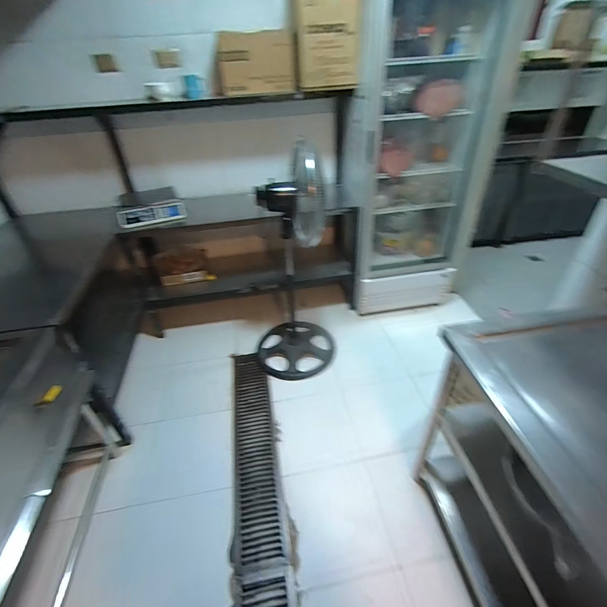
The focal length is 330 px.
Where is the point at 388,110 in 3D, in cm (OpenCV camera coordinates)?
(47.5, -108.0, 183.4)

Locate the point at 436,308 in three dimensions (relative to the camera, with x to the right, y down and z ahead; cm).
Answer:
(94.1, 3.9, 231.2)

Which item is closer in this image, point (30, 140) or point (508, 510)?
point (508, 510)

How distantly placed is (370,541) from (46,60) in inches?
102.36

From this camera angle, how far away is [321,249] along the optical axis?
2.392 meters

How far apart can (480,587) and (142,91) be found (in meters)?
2.550

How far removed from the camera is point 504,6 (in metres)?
1.456

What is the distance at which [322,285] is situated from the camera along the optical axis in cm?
243.1

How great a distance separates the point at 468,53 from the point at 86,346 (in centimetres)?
222.6

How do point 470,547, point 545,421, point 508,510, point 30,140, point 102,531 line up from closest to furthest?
1. point 545,421
2. point 508,510
3. point 470,547
4. point 102,531
5. point 30,140

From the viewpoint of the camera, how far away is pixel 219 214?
6.791ft

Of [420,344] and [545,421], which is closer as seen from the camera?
[545,421]

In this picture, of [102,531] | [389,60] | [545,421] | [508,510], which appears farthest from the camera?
[389,60]

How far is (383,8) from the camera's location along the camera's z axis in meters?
1.340

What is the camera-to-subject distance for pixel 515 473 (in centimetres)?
81.8

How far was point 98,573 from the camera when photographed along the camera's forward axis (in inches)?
45.42

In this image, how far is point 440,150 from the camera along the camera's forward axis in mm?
2120

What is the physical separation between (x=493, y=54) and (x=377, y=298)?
4.559 feet

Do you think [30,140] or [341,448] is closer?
[341,448]

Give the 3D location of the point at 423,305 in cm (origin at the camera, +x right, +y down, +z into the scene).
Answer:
(86.3, 1.7, 235.0)

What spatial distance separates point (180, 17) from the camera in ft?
5.740

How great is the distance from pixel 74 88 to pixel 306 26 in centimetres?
122.8

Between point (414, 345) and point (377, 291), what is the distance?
0.416m
